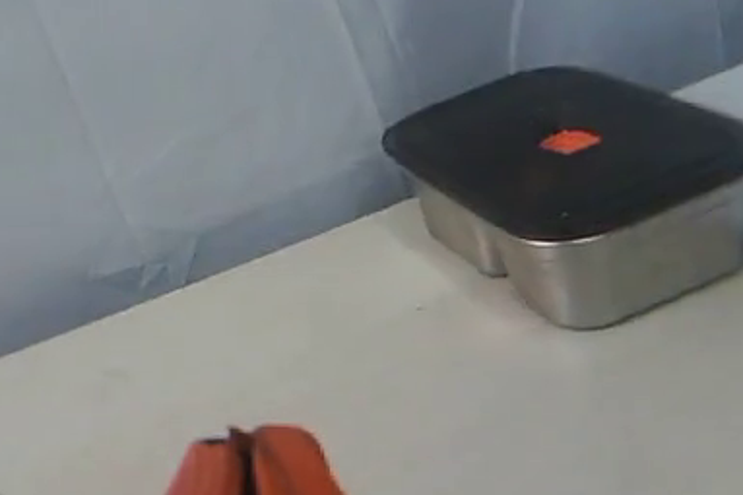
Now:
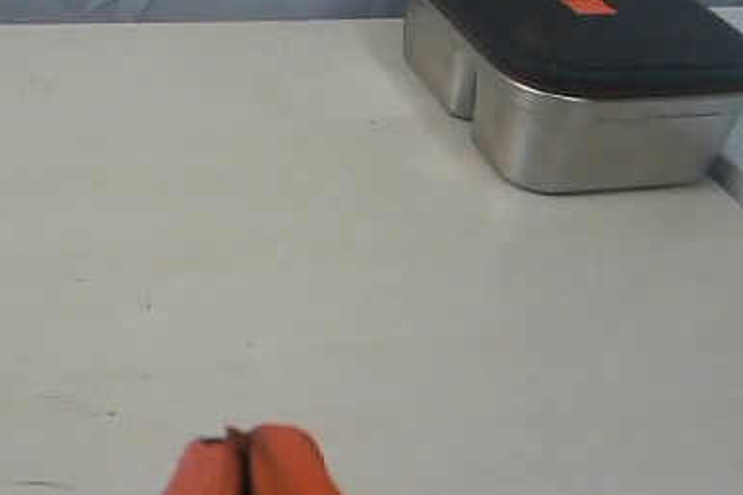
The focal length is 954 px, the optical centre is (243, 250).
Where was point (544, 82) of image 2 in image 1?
[557, 232]
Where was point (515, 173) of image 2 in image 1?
[566, 317]
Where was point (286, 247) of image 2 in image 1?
[376, 463]
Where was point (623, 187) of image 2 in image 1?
[674, 294]
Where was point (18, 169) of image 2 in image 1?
[118, 467]
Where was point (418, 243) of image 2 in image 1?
[497, 418]
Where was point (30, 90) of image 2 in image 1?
[110, 384]
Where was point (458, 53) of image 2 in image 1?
[474, 223]
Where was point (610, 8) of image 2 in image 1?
[594, 137]
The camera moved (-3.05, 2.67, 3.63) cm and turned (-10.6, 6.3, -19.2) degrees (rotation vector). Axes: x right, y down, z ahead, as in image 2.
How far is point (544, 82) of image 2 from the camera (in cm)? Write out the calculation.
Match in image 1: (557, 232)
Lens distortion: small
Corrected for the turn = (557, 232) rotated by (10.6, -6.3, 19.2) degrees = (466, 145)
Parallax in x = 466 − 544 = -78 px
Pixels from centre = 466 − 243 = 223 px
Depth = (focal length × move right − pixels from centre × move ahead) ÷ parallax = (954 × (-3.05) − 223 × 3.63) ÷ (-78) = (-2909.7 − 809.49) ÷ (-78) = -3719.19 ÷ (-78) = 47.7 cm
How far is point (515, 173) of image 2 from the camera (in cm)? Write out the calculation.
Match in image 1: (566, 317)
Lens distortion: small
Corrected for the turn = (566, 317) rotated by (10.6, -6.3, 19.2) degrees = (444, 226)
Parallax in x = 444 − 515 = -71 px
Pixels from centre = 444 − 243 = 201 px
Depth = (focal length × move right − pixels from centre × move ahead) ÷ parallax = (954 × (-3.05) − 201 × 3.63) ÷ (-71) = (-2909.7 − 729.63) ÷ (-71) = -3639.33 ÷ (-71) = 51.3 cm
